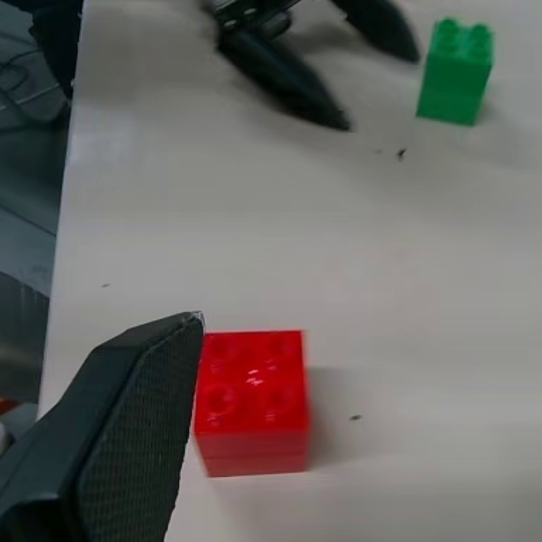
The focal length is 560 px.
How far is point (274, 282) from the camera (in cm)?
21.6
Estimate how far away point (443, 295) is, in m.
0.218
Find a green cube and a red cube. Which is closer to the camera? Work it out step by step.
Green cube: pixel (459, 57), depth: about 25.6 cm
Red cube: pixel (253, 419), depth: about 14.6 cm
Comparison: 14.6 < 25.6
Closer: red cube
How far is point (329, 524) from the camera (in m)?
0.164
